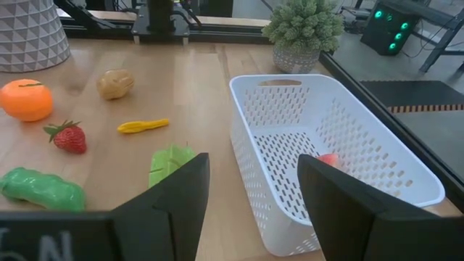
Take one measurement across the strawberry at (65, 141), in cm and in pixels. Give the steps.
Physical size ~ 3.3 cm
Edge pixels: (62, 124), (68, 152)
Apparent size = sqrt((68 - 62)**2 + (152 - 124)**2) = 29 px
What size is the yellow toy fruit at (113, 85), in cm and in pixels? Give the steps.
Physical size ~ 5.4 cm
Edge pixels: (102, 97), (127, 71)
Apparent size = sqrt((127 - 102)**2 + (97 - 71)**2) = 36 px
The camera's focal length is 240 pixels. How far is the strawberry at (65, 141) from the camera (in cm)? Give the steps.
Distance from the camera = focal length * physical size / apparent size = 240 * 3.3 / 29 = 27.3 cm
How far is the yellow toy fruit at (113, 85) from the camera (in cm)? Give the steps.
Distance from the camera = focal length * physical size / apparent size = 240 * 5.4 / 36 = 36.0 cm
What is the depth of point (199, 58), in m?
0.501
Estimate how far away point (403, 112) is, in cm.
207.5
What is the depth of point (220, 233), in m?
0.233
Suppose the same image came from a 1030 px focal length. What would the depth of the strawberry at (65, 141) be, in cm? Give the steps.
Distance from the camera = focal length * physical size / apparent size = 1030 * 3.3 / 29 = 117.2 cm
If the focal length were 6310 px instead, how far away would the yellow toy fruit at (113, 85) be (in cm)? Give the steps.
Distance from the camera = focal length * physical size / apparent size = 6310 * 5.4 / 36 = 946.5 cm
